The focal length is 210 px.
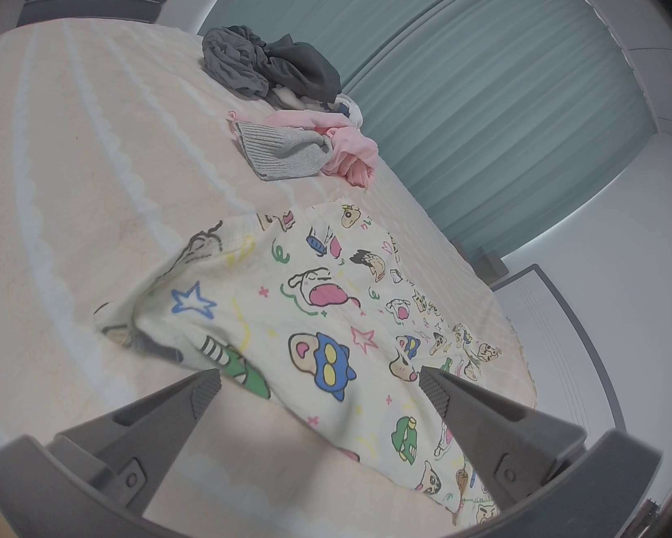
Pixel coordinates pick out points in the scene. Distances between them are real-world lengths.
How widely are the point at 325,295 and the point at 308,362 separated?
0.059 metres

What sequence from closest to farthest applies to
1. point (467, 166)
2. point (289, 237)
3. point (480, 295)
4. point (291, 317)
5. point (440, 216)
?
point (291, 317) < point (289, 237) < point (480, 295) < point (467, 166) < point (440, 216)

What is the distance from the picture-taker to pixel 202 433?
79 mm

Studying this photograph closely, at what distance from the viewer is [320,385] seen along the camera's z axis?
0.388 ft

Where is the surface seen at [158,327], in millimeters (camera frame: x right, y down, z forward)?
(-78, 26, 74)

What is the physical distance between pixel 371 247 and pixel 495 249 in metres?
1.747

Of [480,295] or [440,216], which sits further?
[440,216]

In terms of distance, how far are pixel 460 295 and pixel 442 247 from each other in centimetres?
32.5

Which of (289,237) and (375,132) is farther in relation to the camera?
(375,132)

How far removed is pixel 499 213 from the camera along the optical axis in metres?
1.347

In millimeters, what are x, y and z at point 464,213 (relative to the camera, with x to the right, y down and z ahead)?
(960, -410, 1436)

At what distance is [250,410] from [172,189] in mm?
169

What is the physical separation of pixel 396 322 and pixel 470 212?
5.140 feet

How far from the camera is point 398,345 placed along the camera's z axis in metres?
0.180

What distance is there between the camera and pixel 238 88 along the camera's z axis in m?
0.291

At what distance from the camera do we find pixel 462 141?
117.9 cm

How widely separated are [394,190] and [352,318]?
789 mm

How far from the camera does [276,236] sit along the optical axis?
146mm

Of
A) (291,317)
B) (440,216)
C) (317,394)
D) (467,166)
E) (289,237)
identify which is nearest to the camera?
(317,394)

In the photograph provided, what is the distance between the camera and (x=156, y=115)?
0.148m

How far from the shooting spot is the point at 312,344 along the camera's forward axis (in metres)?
0.127

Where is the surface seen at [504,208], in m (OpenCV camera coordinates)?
(1.254, -0.443, 1.319)
